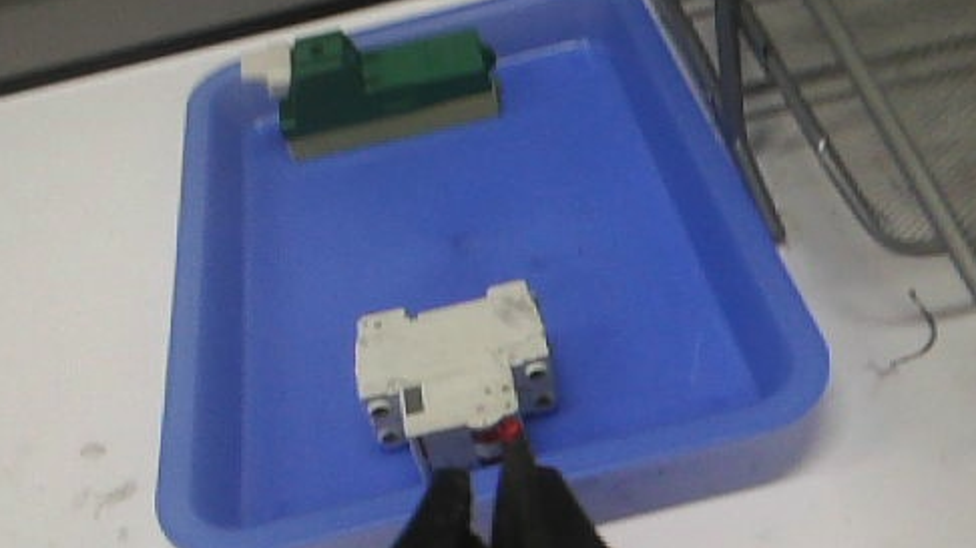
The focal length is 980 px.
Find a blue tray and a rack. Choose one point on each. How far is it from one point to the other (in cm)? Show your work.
Blue tray: pixel (599, 193), depth ≈ 48.8 cm
Rack: pixel (942, 27), depth ≈ 52.1 cm
Difference across the image ≈ 20.4 cm
Depth difference = 52.1 − 48.8 = 3.3 cm
Straight-line distance = √(difference across the image² + depth difference²) = √(20.4² + 3.3²) = 20.7 cm
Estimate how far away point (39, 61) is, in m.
0.645
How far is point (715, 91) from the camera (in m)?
0.492
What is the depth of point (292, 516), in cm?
35.7
